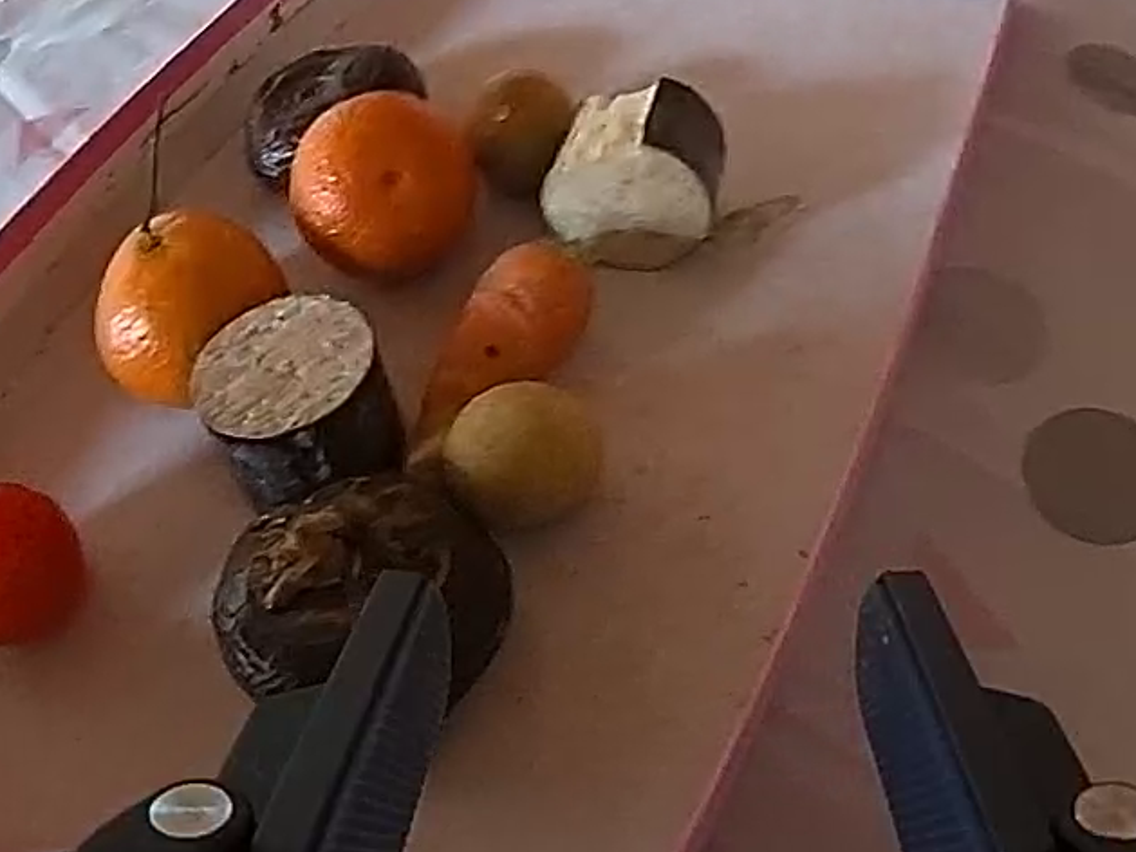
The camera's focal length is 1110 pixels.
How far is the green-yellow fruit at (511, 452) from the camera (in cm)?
18.8
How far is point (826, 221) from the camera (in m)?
0.235
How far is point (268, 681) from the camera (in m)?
0.155
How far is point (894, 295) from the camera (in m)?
0.219
